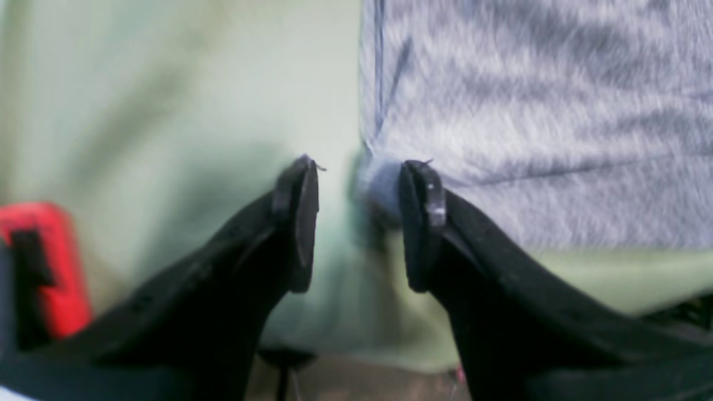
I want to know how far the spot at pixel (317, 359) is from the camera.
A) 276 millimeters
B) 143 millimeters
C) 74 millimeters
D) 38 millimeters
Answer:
B
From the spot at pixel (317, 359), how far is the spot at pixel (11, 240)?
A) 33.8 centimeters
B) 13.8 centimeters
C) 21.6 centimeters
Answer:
B
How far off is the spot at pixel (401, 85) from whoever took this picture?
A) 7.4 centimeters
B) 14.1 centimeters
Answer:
B
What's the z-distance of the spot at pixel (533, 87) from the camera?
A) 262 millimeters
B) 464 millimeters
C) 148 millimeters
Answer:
C
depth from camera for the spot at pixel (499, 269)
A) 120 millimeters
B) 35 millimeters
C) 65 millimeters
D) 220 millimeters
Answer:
C
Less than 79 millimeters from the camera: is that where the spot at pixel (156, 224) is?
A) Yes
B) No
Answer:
B
